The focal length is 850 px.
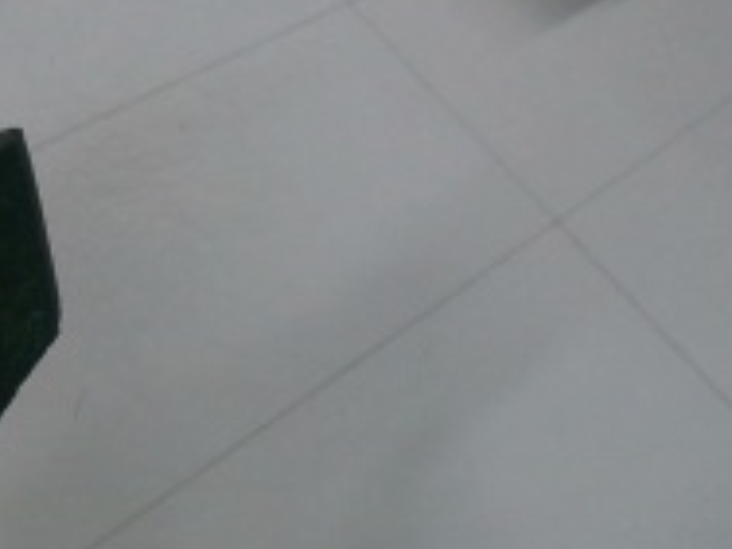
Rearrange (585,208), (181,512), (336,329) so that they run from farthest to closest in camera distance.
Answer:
(585,208) → (336,329) → (181,512)

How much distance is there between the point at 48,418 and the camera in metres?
0.186

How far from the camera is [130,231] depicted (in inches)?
8.21

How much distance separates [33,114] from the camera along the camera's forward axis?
22.1cm

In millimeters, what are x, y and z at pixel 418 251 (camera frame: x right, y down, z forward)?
(14, -6, 215)

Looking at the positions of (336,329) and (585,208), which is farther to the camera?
(585,208)

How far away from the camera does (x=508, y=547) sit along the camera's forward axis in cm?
18.4

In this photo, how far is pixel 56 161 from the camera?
215 millimetres

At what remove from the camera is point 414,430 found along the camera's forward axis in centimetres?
19.3

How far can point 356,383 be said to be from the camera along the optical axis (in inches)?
7.76

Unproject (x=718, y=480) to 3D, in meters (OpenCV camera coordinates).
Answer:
(0.083, 0.048, 0.196)

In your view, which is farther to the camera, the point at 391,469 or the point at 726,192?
the point at 726,192

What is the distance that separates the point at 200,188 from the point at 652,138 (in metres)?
0.129

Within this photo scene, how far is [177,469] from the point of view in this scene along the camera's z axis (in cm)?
18.4

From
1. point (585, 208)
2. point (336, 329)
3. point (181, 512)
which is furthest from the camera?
point (585, 208)

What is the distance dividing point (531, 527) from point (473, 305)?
2.13 inches

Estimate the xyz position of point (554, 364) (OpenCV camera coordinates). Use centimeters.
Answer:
(4.6, 2.2, 20.5)

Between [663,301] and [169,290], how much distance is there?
0.408 feet

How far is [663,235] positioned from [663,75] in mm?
58

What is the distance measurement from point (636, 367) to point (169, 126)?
0.135 meters

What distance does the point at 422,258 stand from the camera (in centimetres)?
21.4

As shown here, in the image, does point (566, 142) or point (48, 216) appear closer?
point (48, 216)

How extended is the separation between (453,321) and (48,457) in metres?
0.095
